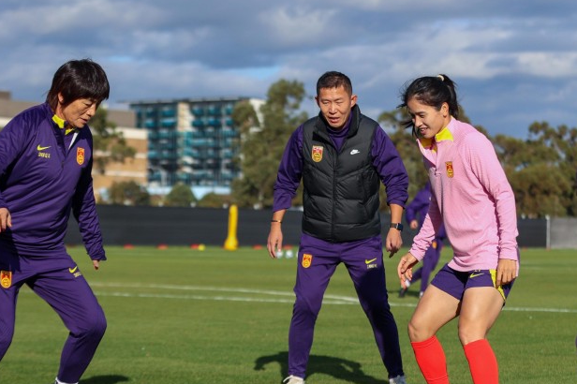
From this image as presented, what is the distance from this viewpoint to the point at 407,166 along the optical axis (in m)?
74.3

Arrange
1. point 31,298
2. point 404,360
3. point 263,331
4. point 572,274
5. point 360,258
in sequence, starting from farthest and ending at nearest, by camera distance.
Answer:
point 572,274 → point 31,298 → point 263,331 → point 404,360 → point 360,258

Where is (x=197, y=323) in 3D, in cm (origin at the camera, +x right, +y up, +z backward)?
(-113, -163, -1350)

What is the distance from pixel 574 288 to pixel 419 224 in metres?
3.32

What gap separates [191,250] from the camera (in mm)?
41486

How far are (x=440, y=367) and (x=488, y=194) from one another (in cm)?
110

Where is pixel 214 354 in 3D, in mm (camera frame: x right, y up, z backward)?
(-711, -1552, -10408)

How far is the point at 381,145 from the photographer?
26.7 feet

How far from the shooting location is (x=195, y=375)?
29.7 ft

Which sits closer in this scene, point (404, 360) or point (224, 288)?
point (404, 360)

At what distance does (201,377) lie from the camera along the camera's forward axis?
8884 millimetres

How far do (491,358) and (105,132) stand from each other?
2872 inches

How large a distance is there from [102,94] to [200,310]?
31.2 ft

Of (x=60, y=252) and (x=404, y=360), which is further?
(x=404, y=360)

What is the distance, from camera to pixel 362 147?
804 cm

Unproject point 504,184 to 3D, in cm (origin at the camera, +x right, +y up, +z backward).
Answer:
(122, 4, -616)

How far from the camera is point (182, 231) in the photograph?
1777 inches

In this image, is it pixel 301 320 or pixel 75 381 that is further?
pixel 301 320

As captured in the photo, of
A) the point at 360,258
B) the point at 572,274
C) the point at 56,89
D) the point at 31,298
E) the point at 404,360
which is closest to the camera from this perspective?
the point at 56,89

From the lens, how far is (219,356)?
1027 cm

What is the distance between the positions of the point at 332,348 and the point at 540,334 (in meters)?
2.65

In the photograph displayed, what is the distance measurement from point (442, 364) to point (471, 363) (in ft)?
1.30

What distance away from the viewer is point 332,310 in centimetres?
1539
